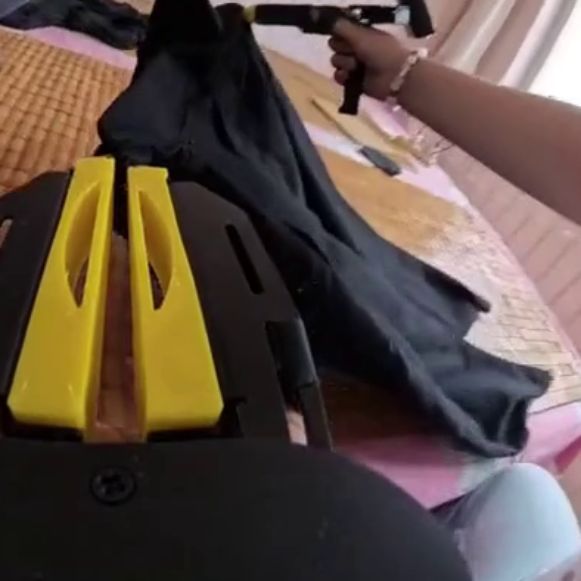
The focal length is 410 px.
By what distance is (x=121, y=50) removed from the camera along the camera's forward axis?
97.3 centimetres

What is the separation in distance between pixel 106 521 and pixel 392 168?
1587 millimetres

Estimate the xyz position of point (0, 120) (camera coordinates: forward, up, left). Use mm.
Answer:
(502, 257, 454)

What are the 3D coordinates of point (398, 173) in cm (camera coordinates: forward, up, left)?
(155.2, 40.9, -42.3)

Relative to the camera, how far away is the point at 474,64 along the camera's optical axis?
7.484ft

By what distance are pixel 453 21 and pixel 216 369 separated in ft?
9.752

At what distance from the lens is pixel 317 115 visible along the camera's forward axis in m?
1.551

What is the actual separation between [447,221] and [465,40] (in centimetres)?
139.3

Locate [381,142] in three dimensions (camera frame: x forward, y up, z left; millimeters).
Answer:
(1779, 611, -424)

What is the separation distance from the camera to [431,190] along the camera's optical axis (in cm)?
167.4

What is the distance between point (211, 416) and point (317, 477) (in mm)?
20

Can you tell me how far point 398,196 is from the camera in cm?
137.4

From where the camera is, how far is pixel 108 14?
99.7 centimetres

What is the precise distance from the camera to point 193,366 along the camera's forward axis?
0.247ft

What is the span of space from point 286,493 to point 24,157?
0.618 meters

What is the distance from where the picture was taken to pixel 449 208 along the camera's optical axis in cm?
164.0

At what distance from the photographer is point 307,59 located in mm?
2210
